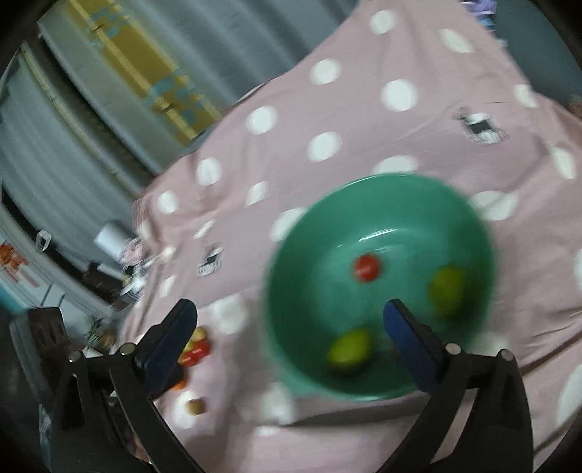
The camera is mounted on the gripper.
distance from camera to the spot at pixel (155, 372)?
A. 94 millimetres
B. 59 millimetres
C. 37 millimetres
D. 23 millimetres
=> B
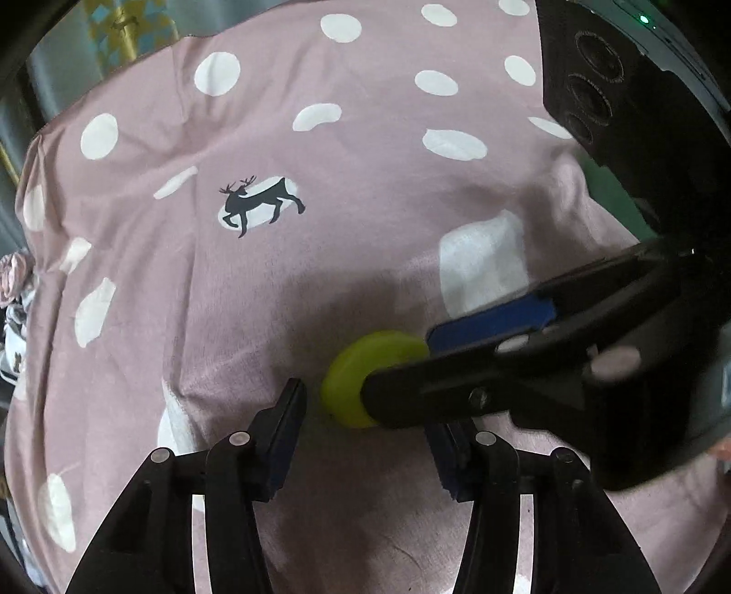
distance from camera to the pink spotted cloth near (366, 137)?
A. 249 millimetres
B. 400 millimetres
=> A
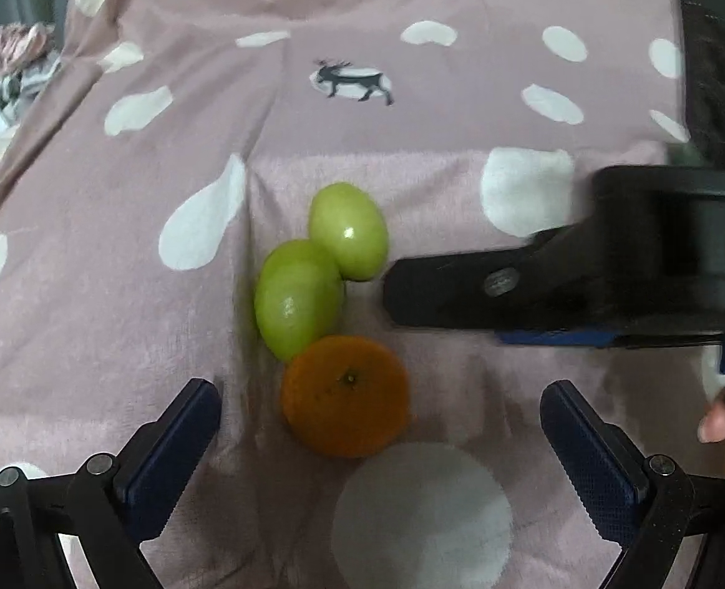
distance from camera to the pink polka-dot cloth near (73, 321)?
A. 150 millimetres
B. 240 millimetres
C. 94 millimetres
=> A
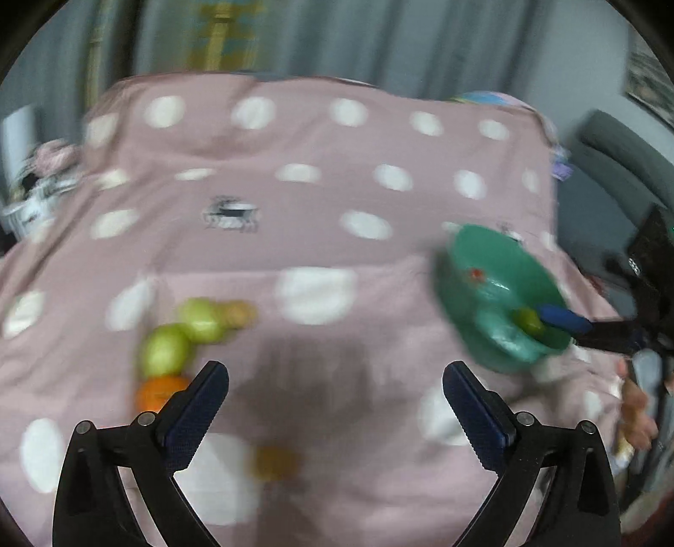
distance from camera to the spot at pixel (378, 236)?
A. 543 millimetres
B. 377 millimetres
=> B
